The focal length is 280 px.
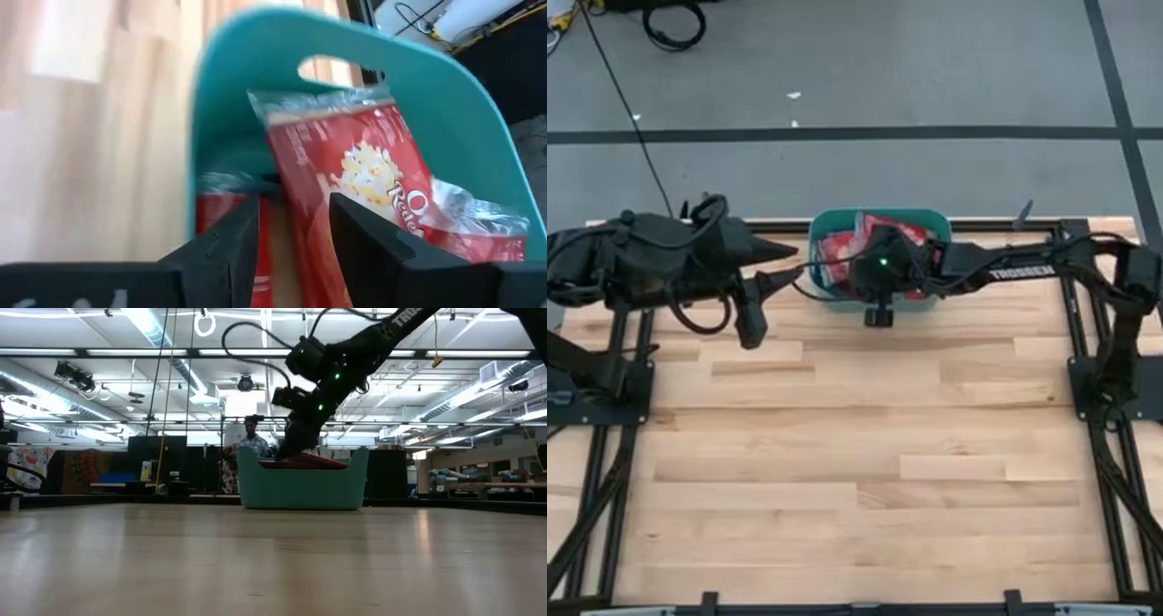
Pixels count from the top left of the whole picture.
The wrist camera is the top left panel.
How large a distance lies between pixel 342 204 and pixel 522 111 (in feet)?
7.27

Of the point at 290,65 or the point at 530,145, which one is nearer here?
the point at 290,65

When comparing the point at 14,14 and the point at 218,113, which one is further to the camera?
the point at 14,14

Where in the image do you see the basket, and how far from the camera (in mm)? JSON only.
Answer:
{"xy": [231, 94], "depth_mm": 151}

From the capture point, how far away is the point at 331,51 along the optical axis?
14.4cm

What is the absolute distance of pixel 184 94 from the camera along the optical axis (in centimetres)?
21.3

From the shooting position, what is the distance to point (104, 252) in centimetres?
16.1

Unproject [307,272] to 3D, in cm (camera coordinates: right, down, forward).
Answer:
(1.6, 5.1, 12.1)

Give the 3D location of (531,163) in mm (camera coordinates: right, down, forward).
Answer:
(2039, 66, 2130)

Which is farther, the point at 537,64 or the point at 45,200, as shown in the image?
the point at 537,64

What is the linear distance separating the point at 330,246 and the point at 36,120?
0.19 m

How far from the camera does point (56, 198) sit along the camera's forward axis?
0.16 metres

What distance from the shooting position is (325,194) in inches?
4.97

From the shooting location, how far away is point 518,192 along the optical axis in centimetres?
15.5

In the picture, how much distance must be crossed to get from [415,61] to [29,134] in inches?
9.14

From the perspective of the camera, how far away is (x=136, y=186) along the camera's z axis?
0.18 metres

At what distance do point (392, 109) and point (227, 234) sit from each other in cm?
13.4

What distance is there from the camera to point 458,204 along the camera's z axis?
0.14 meters
